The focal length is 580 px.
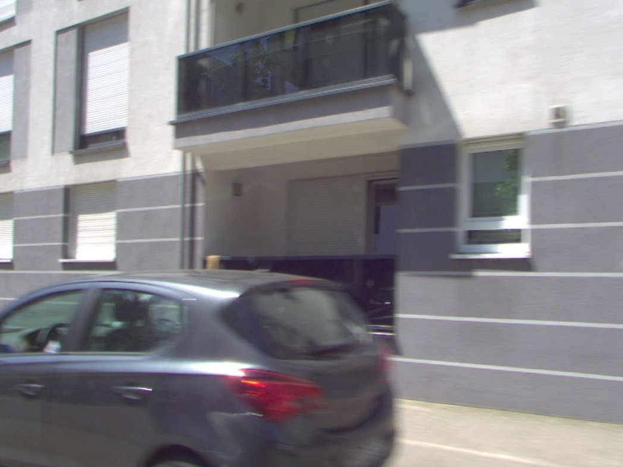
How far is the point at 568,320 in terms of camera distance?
20.0ft

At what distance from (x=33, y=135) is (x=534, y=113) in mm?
9155

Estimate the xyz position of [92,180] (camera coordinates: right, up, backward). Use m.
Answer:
(-3.88, 0.90, -10.31)

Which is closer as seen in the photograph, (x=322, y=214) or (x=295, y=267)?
(x=295, y=267)

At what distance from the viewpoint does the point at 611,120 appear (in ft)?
19.9

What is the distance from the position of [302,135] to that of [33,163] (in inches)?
247

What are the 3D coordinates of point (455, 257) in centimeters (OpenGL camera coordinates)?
(167, -27, -677)

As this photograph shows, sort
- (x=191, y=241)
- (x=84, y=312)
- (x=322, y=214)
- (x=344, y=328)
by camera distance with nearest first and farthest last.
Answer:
(x=84, y=312) < (x=344, y=328) < (x=191, y=241) < (x=322, y=214)

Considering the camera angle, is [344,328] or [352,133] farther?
[352,133]

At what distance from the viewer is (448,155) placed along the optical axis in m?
6.92

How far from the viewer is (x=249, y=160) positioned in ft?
27.8

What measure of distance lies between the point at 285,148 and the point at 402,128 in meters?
1.76

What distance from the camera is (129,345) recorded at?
3.60m

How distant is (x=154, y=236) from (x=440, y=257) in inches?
188

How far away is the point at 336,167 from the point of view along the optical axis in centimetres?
934

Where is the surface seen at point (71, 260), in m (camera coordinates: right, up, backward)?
(-4.29, -0.46, -10.36)

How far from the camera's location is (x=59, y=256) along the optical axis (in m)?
10.6

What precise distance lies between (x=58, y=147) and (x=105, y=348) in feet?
27.6

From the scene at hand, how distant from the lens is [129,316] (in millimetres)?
3561

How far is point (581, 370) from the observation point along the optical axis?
6.00 metres

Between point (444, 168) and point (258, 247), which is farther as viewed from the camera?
point (258, 247)

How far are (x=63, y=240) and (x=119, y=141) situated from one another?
2059 mm

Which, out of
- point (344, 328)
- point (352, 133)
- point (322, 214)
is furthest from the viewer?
point (322, 214)
